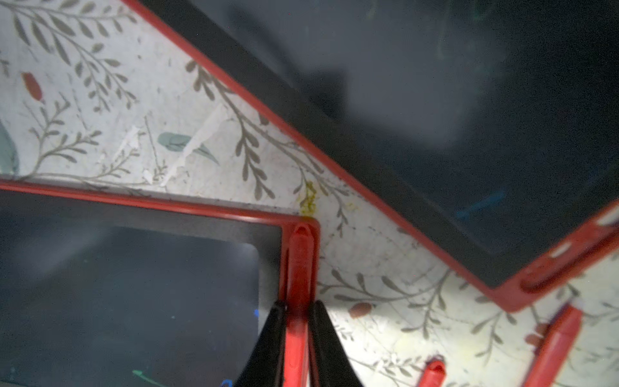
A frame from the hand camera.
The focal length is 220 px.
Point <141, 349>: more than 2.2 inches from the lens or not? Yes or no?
Yes.
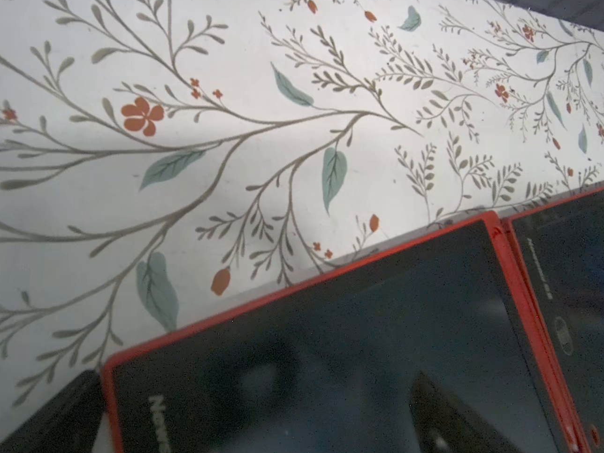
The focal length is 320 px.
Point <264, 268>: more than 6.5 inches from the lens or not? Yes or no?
No.
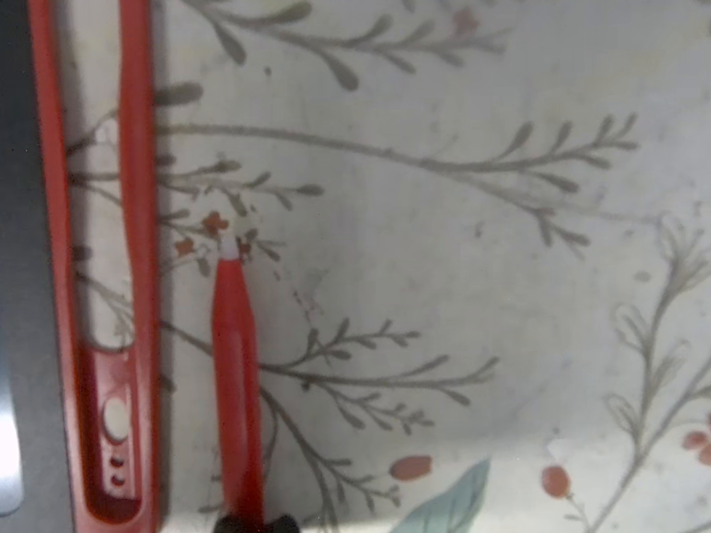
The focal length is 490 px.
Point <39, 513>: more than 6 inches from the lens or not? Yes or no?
No.
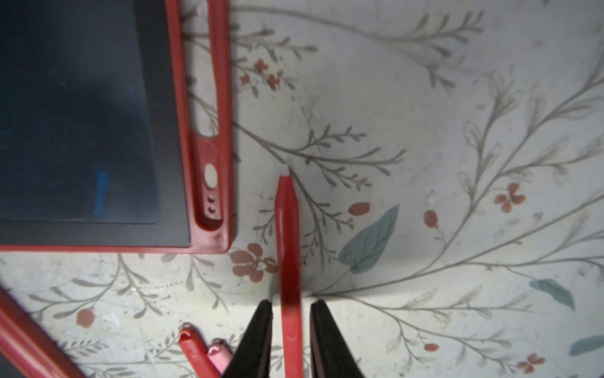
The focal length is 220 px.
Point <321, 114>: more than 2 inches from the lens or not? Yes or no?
Yes.
